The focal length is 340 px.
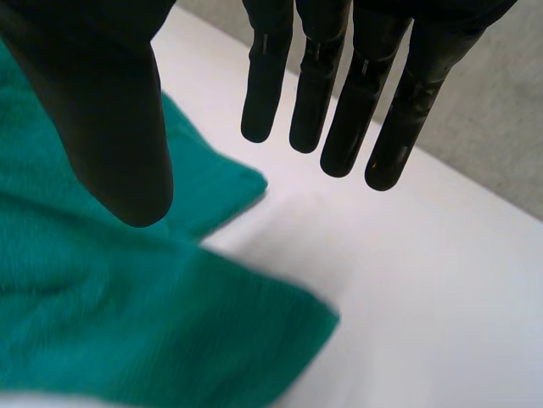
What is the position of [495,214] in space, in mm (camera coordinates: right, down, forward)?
(361, 22, 528)

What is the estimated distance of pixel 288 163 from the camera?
419mm

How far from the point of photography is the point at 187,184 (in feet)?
1.049

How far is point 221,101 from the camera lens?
0.511 metres

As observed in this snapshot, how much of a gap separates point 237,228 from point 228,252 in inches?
1.23

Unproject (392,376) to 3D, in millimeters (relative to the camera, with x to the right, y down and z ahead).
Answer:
(92, 131, 247)

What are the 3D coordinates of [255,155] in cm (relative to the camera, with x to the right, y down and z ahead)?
(-1.6, -5.7, 41.9)

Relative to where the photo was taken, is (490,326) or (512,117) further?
(512,117)

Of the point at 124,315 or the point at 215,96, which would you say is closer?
the point at 124,315

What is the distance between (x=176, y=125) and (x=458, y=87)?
0.473 m

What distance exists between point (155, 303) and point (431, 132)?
22.44 inches

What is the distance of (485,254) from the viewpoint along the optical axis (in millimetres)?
421

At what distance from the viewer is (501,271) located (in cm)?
40.2

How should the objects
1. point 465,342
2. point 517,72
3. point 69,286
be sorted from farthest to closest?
point 517,72
point 465,342
point 69,286

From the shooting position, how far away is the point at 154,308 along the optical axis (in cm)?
22.3

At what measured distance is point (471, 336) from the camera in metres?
0.299

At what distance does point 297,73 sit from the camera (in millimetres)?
698

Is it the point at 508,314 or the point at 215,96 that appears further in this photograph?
the point at 215,96

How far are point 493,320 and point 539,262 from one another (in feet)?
0.649

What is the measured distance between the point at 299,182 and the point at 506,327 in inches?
10.01

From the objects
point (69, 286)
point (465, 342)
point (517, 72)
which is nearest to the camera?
point (69, 286)

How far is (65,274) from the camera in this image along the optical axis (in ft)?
0.714

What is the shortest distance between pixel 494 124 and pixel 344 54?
11.36 inches
